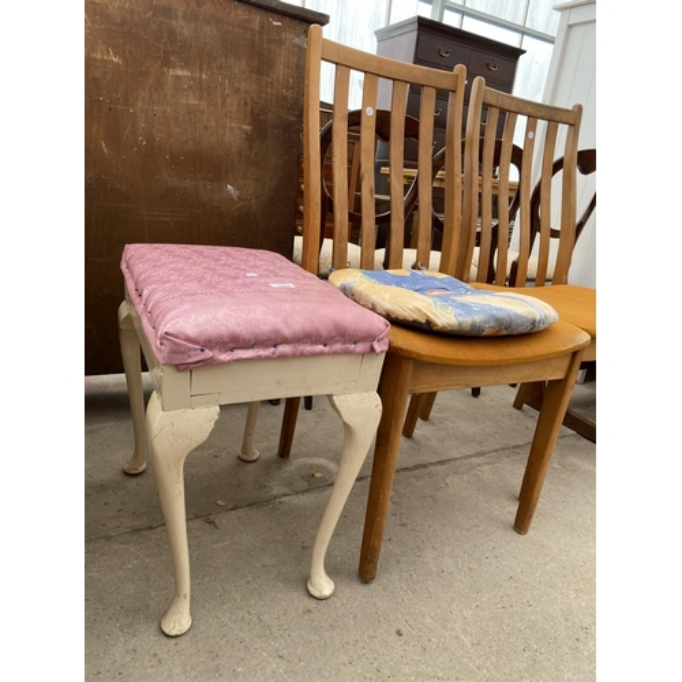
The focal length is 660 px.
Question: how far between point (295, 584) and the patterned round seat cushion at pixel (443, 302)
Answer in centimetres.
Answer: 56.5

Question: how far between the white painted stool leg at pixel (172, 493) and the pink upholstered cushion at pixel (239, 307)
Answer in centimetres.
Answer: 29.0

Question: how far between point (137, 109) and point (147, 535)
Answer in centimetres.
Answer: 86.8

Question: Point (147, 535) vs the white painted stool leg at pixel (172, 493): how much deeper into the scene is the first (centimetres)?
Answer: 28.2

Question: Which one is deeper in the image, the pink upholstered cushion at pixel (239, 307) or the patterned round seat cushion at pixel (443, 302)?
Answer: patterned round seat cushion

